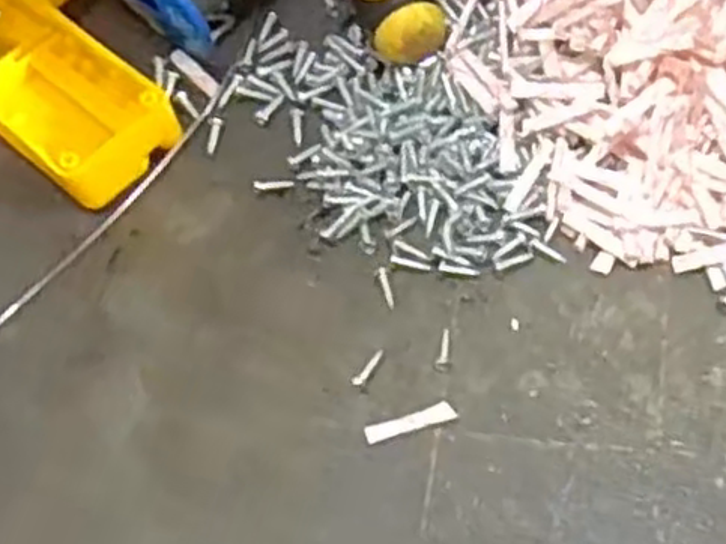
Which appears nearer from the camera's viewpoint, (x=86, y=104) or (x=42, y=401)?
(x=42, y=401)

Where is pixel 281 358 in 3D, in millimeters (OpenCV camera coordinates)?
(-24, 27, 323)

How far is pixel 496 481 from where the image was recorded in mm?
291

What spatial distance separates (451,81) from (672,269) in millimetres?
102

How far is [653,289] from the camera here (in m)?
0.30

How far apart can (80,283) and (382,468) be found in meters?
0.12

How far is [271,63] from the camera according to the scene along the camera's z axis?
0.37 meters

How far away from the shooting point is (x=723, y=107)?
0.987 feet

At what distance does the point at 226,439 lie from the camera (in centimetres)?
31.7

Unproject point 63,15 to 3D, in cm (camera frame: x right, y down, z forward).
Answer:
(-10.7, -9.5, 37.8)

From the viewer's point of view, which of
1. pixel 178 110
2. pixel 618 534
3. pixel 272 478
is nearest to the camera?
pixel 618 534

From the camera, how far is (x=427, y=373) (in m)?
0.31

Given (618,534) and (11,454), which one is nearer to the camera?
(618,534)

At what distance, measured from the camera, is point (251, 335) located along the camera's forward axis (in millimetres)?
329

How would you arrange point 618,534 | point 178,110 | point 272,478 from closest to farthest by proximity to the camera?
point 618,534 → point 272,478 → point 178,110

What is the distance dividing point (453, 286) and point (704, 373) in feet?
0.28

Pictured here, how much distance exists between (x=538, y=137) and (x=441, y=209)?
0.04 m

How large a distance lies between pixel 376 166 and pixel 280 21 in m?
0.08

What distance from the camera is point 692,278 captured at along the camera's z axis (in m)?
0.30

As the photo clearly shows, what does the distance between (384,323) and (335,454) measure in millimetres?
43

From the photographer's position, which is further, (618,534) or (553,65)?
(553,65)

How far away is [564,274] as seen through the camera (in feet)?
1.02

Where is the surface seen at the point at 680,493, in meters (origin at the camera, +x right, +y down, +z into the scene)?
(0.094, 0.066, 0.278)
